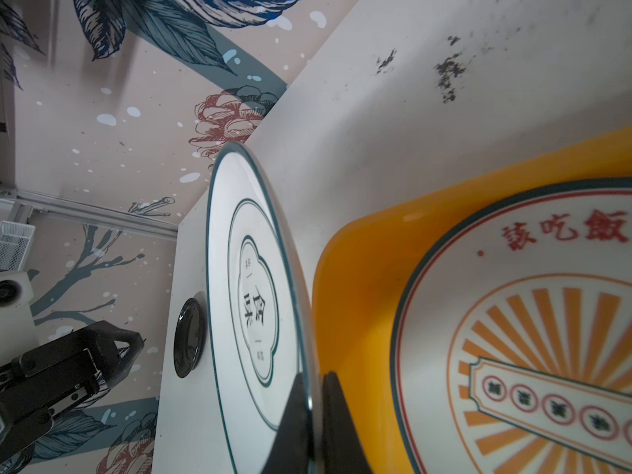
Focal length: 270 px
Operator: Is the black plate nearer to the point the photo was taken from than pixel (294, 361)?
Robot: nope
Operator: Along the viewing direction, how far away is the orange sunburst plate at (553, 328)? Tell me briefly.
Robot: I'd estimate 126 mm.
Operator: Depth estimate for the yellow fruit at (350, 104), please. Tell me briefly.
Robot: I can't tell, because I don't see any yellow fruit.
